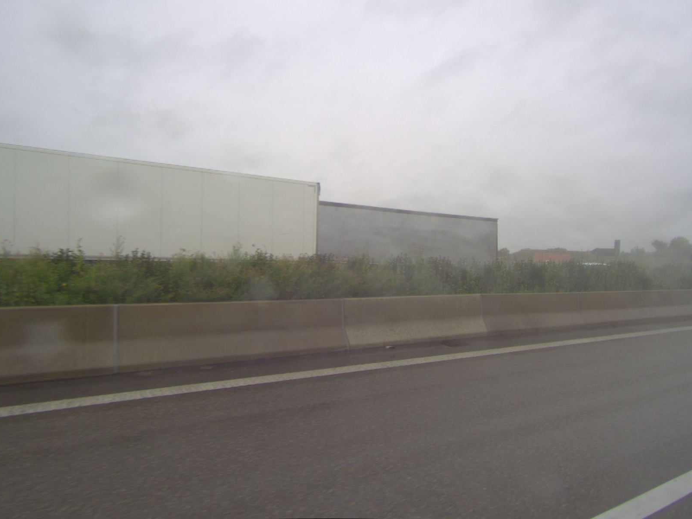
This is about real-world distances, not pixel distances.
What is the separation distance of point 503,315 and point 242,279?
5900mm

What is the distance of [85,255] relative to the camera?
1178cm

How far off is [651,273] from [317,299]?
13113 millimetres

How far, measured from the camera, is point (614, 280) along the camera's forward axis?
1294 centimetres

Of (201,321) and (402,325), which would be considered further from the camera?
(402,325)

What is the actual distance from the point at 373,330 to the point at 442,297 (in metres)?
1.84

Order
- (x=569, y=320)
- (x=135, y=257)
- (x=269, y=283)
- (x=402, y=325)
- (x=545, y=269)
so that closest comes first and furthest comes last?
(x=269, y=283) < (x=402, y=325) < (x=569, y=320) < (x=545, y=269) < (x=135, y=257)

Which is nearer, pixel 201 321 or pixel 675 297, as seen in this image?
pixel 201 321

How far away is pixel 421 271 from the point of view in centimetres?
899

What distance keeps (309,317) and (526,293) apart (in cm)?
563

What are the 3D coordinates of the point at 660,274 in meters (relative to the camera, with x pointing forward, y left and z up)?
(14.73, -10.57, -0.48)

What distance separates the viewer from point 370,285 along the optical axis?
7883 millimetres

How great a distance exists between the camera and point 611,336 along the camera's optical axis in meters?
9.09

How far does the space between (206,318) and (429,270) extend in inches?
196

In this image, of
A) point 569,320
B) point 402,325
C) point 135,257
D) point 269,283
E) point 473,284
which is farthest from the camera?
point 135,257

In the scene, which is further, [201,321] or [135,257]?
[135,257]

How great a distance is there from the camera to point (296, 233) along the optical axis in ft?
49.9

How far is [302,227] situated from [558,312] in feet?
28.0

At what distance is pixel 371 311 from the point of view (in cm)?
773

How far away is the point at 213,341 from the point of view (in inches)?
241

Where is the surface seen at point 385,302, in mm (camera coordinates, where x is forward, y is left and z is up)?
(7836, -710, -764)

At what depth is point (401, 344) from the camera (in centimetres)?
802

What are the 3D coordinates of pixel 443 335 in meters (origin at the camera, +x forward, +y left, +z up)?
(8.47, -1.91, -1.44)
